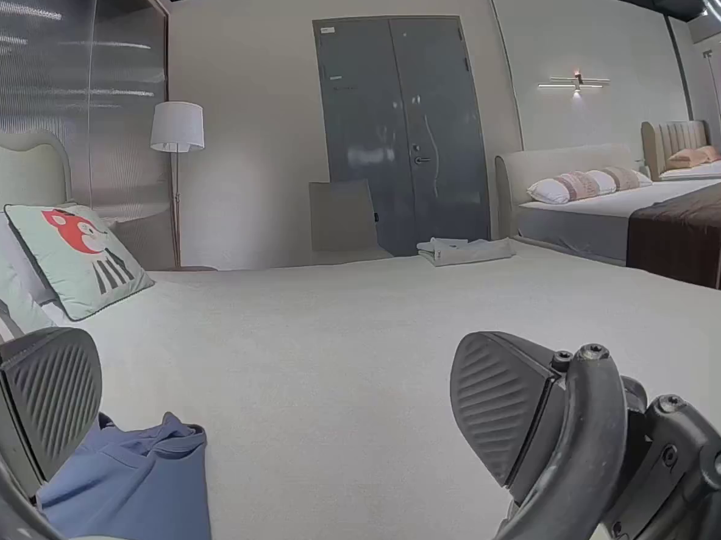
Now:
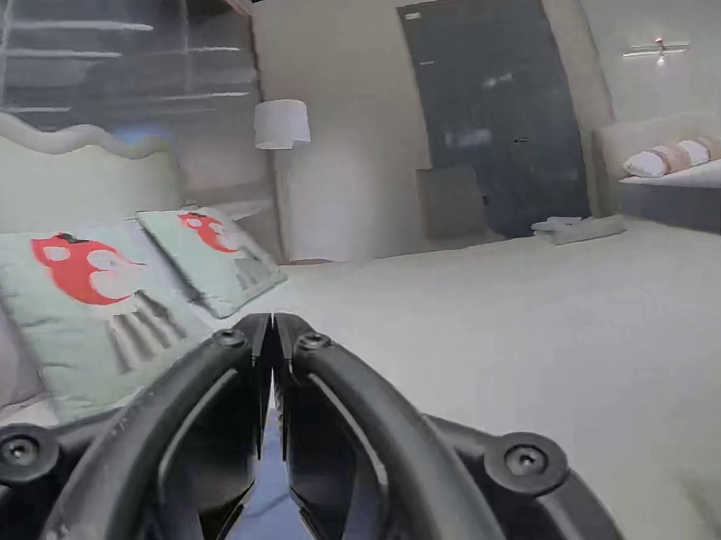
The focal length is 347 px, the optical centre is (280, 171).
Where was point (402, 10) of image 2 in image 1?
[318, 23]
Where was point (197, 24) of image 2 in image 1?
[109, 18]
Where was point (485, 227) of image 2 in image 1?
[374, 244]
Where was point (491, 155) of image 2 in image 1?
[392, 173]
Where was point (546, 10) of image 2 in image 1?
[465, 36]
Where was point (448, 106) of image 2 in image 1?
[353, 123]
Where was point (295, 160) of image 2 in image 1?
[193, 165]
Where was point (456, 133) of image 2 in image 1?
[358, 149]
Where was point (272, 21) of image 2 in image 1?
[186, 22]
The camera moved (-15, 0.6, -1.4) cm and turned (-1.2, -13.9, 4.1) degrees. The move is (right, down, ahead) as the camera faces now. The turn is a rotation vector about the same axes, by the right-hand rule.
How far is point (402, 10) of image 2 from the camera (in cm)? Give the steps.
Match in image 1: (318, 23)
Lens distortion: too large to triangulate
Estimated depth ~ 280.7 cm
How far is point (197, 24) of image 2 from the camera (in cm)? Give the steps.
Match in image 1: (109, 18)
Lens distortion: too large to triangulate
Estimated depth ~ 225.9 cm
